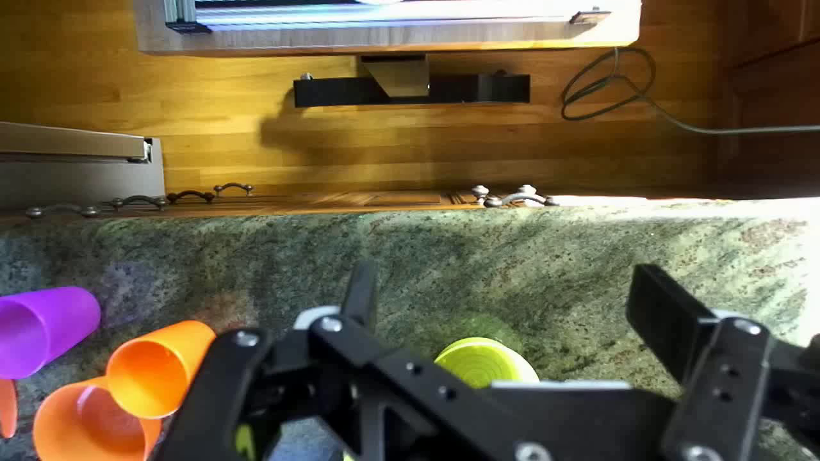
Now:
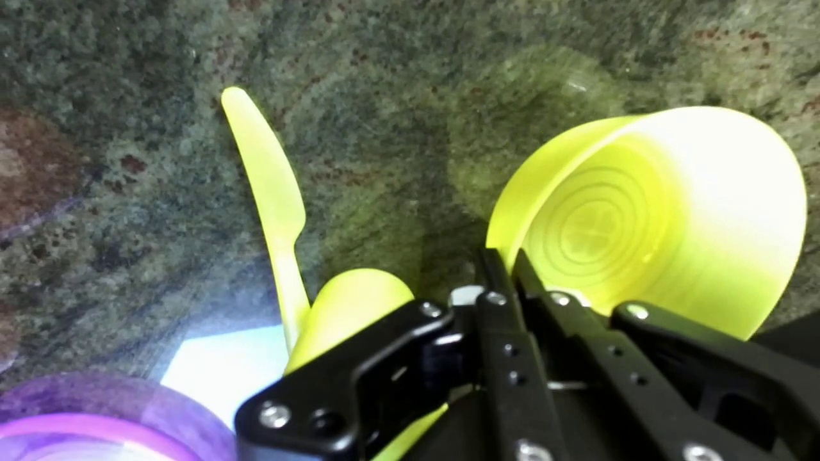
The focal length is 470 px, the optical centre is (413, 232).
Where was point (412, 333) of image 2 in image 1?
on the gripper
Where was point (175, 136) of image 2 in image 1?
hidden
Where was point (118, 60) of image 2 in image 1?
[314, 294]
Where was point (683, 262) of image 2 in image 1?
hidden
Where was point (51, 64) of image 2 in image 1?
[288, 291]
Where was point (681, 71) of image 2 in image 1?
[549, 334]
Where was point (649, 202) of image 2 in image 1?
hidden
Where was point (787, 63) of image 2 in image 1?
[597, 339]
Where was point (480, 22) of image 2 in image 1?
[462, 302]
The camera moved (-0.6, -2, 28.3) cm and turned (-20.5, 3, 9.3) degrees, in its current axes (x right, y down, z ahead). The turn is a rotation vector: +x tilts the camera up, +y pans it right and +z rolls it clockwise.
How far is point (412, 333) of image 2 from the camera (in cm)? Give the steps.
Same point in image 1: it moves with the camera, so can't triangulate
Estimated depth ≈ 11.1 cm
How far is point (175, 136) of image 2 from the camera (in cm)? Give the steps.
Same point in image 1: hidden, so can't triangulate
Estimated depth ≈ 21.7 cm
